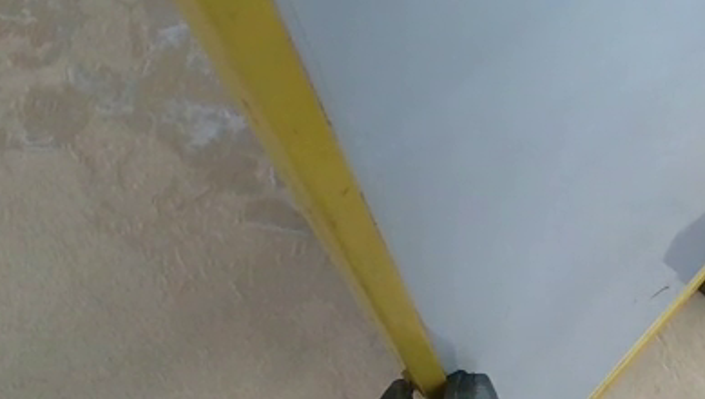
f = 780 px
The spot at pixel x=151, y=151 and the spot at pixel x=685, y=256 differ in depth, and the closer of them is the spot at pixel x=685, y=256.
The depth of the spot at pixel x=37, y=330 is 23 cm.
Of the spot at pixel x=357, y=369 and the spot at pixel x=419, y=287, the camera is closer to the spot at pixel x=419, y=287.
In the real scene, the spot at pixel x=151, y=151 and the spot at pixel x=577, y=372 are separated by 14 cm, point to point.
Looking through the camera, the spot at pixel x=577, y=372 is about 20 cm away.
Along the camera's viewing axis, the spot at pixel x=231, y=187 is 25 cm out.
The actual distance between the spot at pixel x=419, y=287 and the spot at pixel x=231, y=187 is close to 15 cm.
